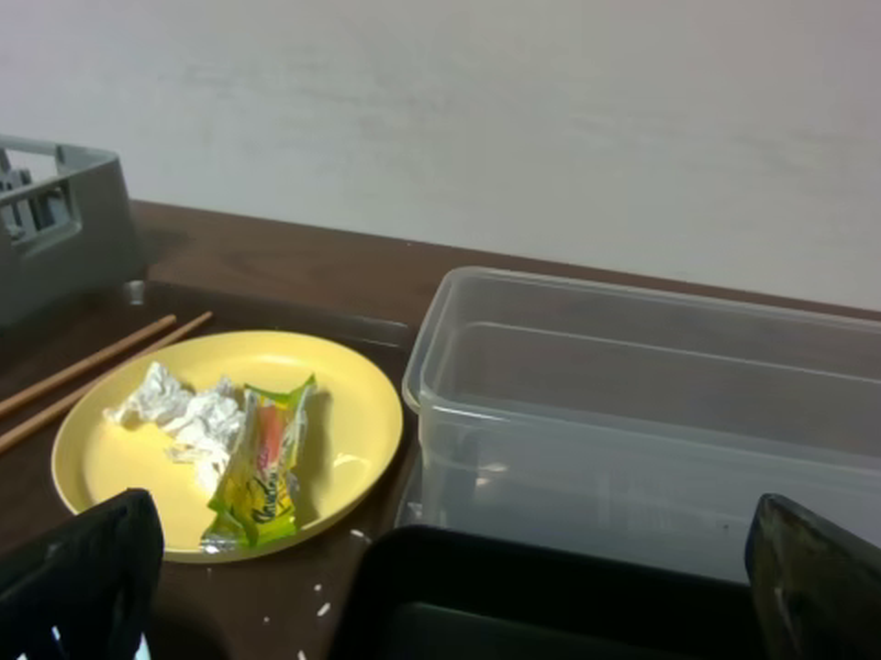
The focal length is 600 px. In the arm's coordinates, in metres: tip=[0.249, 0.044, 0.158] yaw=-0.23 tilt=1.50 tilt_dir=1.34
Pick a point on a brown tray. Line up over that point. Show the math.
Brown tray: at (0, 506)
Where the gripper would land: below the image
Gap right in the image: about -0.219 m
Gap up in the image: about 0.147 m
Image right, in the arm's axes = (cos(yaw), sin(yaw)) = (cos(-0.23), sin(-0.23)) = (0.974, -0.228)
Image up, in the arm's axes = (-sin(yaw), cos(yaw)) = (0.228, 0.974)
Move = gap right * image right + gap up * image up = -0.219 * (0.974, -0.228) + 0.147 * (0.228, 0.974) = (-0.180, 0.193) m
New position = tip + move = (0.249, 0.044) + (-0.180, 0.193) = (0.069, 0.237) m
Length of the move = sqrt((-0.180)^2 + 0.193^2) = 0.264 m
Lined up to begin with (within 0.02 m)? 0.264 >= 0.02, so no
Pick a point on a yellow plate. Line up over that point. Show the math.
Yellow plate: at (107, 457)
Where the gripper would land: below the image
Gap right in the image: about -0.182 m
Gap up in the image: about 0.181 m
Image right, in the arm's axes = (cos(yaw), sin(yaw)) = (cos(-0.23), sin(-0.23)) = (0.974, -0.228)
Image up, in the arm's axes = (-sin(yaw), cos(yaw)) = (0.228, 0.974)
Move = gap right * image right + gap up * image up = -0.182 * (0.974, -0.228) + 0.181 * (0.228, 0.974) = (-0.136, 0.218) m
New position = tip + move = (0.249, 0.044) + (-0.136, 0.218) = (0.113, 0.262) m
Length of the move = sqrt((-0.136)^2 + 0.218^2) = 0.257 m
Lined up to begin with (within 0.02 m)? 0.257 >= 0.02, so no
